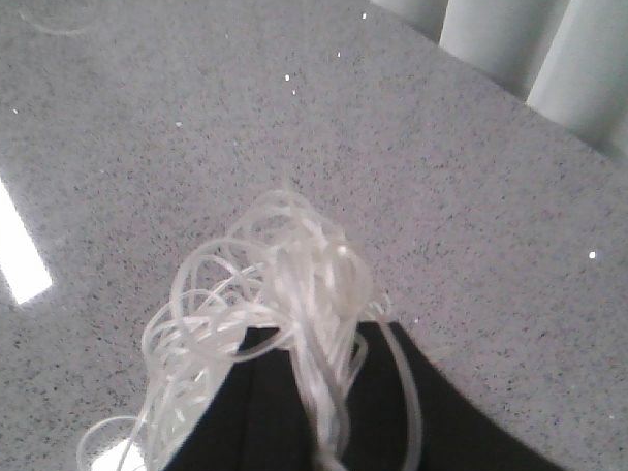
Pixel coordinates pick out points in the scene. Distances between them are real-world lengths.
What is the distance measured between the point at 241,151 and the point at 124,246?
0.142 metres

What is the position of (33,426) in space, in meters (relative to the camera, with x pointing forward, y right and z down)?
(0.355, -0.193, 0.131)

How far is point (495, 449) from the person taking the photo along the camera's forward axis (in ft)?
0.229

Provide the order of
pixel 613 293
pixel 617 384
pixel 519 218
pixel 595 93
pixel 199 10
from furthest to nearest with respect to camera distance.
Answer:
pixel 199 10 → pixel 595 93 → pixel 519 218 → pixel 613 293 → pixel 617 384

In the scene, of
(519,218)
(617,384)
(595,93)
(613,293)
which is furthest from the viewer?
(595,93)

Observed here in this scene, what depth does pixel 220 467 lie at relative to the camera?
6.8cm

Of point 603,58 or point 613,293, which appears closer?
point 613,293

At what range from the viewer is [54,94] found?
550 millimetres

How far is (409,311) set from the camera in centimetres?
39.7

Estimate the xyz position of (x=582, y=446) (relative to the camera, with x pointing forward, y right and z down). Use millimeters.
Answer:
(341, 176, 139)

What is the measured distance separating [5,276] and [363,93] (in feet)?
1.234

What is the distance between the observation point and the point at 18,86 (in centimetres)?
56.0

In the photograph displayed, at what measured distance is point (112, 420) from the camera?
356 millimetres

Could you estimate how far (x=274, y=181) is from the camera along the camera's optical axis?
0.473m

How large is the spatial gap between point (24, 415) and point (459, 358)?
310 millimetres

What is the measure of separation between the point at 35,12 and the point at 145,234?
0.400m

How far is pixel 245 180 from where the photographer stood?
47.5 centimetres

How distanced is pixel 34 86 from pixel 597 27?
561 millimetres

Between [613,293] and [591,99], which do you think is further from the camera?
[591,99]

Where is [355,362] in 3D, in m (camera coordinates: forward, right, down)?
(0.097, 0.008, 0.024)

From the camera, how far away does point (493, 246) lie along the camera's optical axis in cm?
43.0
